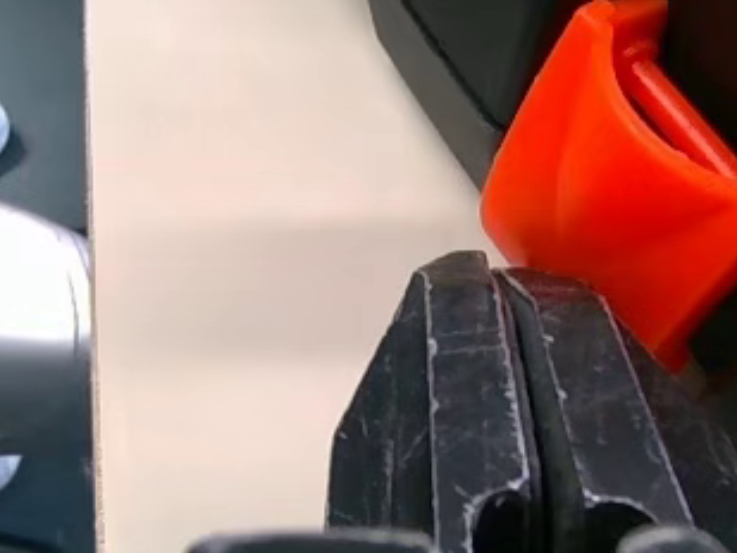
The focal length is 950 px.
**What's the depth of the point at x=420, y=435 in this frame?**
I'd say 0.068 m.

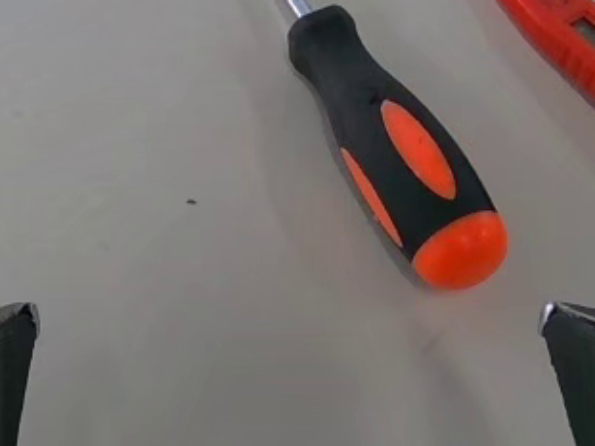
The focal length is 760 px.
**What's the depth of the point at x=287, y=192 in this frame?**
I'd say 0.174 m.

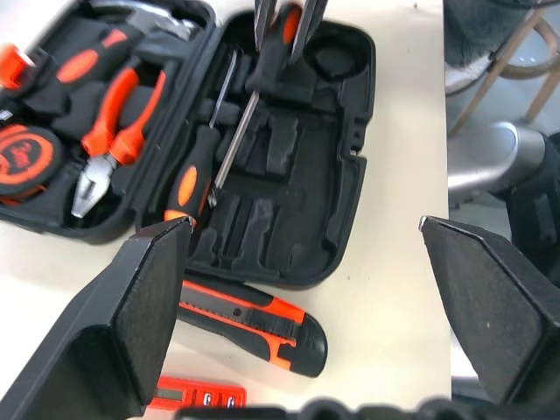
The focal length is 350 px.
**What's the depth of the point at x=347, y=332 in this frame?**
I'd say 0.234 m.

